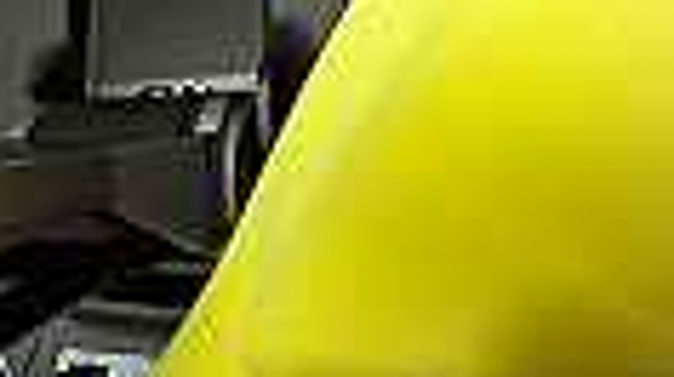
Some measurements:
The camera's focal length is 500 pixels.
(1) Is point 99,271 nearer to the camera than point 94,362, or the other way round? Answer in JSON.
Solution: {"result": "point 99,271"}
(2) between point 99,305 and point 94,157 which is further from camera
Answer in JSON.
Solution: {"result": "point 99,305"}
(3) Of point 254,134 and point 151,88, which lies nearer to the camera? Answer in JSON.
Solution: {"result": "point 254,134"}
